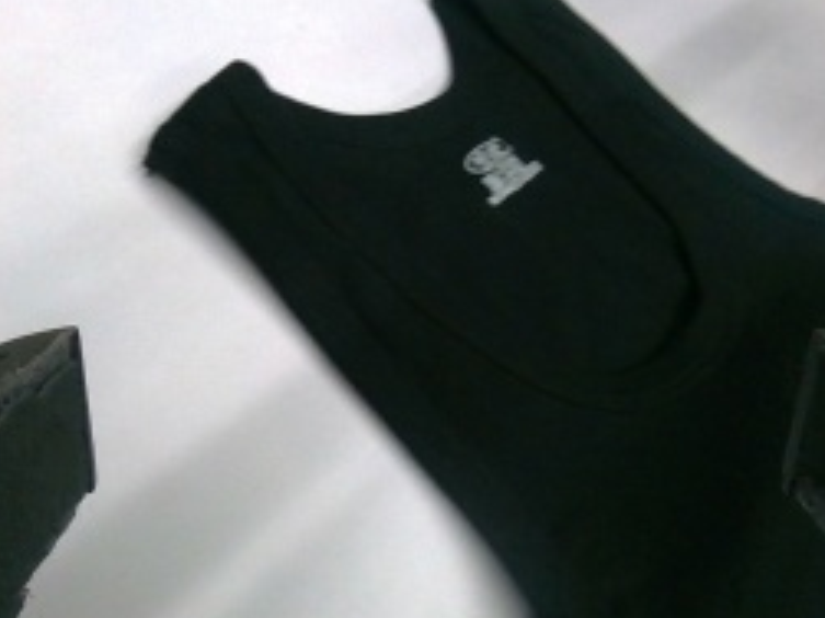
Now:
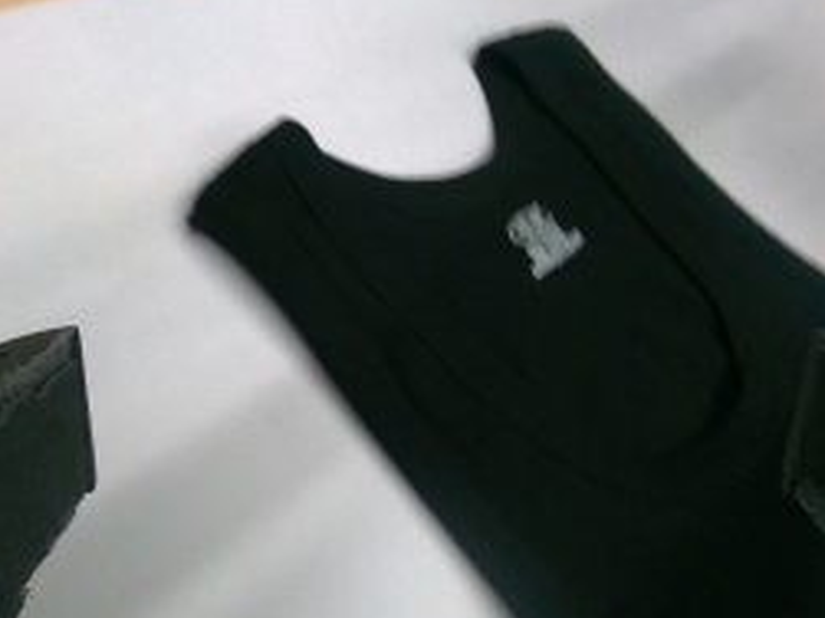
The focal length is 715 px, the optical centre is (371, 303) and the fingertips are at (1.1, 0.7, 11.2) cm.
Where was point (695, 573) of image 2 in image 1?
[650, 482]
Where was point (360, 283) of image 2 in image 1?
[316, 217]
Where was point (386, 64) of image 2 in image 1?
[340, 4]
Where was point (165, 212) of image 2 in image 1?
[123, 156]
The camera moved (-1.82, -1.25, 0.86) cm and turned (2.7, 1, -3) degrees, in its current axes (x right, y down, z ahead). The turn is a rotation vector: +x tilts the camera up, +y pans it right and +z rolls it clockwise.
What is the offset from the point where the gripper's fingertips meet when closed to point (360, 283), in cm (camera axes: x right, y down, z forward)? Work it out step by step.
Match in image 1: (316, 217)
Lens distortion: small
Corrected for the turn = (316, 217) rotated by (-2.7, -1, 3) degrees = (307, 248)
Parallax in x = 307 - 360 = -53 px
Pixels from centre = 307 - 371 = -64 px
Depth = (focal length × move right - pixels from centre × move ahead) / parallax = (715 × (-1.82) - (-64) × 0.86) / (-53) = (-1301.3 - (-55.04)) / (-53) = -1246.26 / (-53) = 23.5 cm
Right of the camera = (x - centre x) × depth / focal length = (360 - 371) × 23.5 / 715 = -0.4 cm
Down from the camera = (y - centre y) × depth / focal length = (283 - 303) × 23.5 / 715 = -0.7 cm
From the fingertips = (right, down, depth) - fingertips = (-0.4, -0.7, 23.5) - (1.1, 0.7, 11.2) = (-1.5, -1.4, 12.3) cm
Between the fingers? no
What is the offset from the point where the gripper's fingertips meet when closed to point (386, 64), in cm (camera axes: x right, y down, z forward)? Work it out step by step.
Match in image 1: (340, 4)
Lens distortion: small
Corrected for the turn = (340, 4) rotated by (-2.7, -1, 3) degrees = (343, 41)
Parallax in x = 343 - 386 = -43 px
Pixels from centre = 343 - 371 = -28 px
Depth = (focal length × move right - pixels from centre × move ahead) / parallax = (715 × (-1.82) - (-28) × 0.86) / (-43) = (-1301.3 - (-24.08)) / (-43) = -1277.22 / (-43) = 29.7 cm
Right of the camera = (x - centre x) × depth / focal length = (386 - 371) × 29.7 / 715 = 0.6 cm
Down from the camera = (y - centre y) × depth / focal length = (64 - 303) × 29.7 / 715 = -9.9 cm
From the fingertips = (right, down, depth) - fingertips = (0.6, -9.9, 29.7) - (1.1, 0.7, 11.2) = (-0.5, -10.6, 18.5) cm
Between the fingers? no
